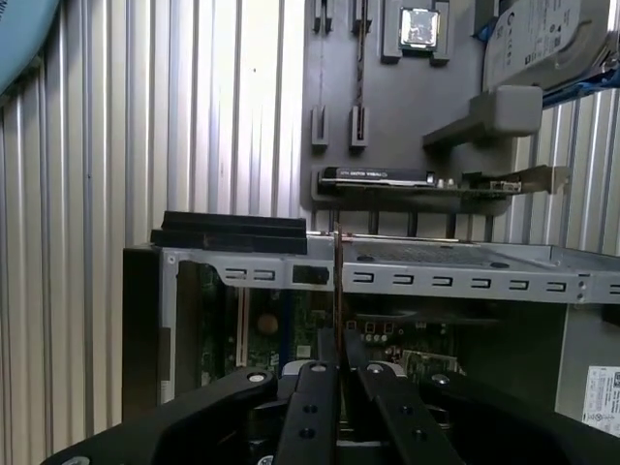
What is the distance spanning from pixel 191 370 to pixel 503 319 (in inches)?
10.69

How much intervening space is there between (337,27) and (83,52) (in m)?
0.24

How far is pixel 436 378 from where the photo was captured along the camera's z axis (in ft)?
0.37

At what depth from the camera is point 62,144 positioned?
35.9 cm

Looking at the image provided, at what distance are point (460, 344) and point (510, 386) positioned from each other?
88mm

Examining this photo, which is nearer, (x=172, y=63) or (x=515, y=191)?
(x=515, y=191)

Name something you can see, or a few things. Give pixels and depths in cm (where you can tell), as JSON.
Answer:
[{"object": "graphics card", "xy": [387, 177], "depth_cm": 29.5}, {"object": "ram", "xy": [336, 290]}]

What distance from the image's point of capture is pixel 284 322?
370 mm

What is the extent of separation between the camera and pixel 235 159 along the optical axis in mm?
368

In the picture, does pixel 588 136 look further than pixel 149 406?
Yes

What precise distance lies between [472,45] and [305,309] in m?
0.30

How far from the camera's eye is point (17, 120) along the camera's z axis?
355mm

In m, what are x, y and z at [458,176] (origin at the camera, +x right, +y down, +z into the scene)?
(0.143, -0.059, 0.370)

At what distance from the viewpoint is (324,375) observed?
11.3 cm

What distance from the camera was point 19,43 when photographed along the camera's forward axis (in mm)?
319

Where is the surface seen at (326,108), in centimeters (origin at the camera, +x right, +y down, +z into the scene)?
(1.4, -11.5, 34.2)

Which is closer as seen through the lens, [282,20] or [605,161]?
[282,20]

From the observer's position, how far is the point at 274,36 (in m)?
0.36
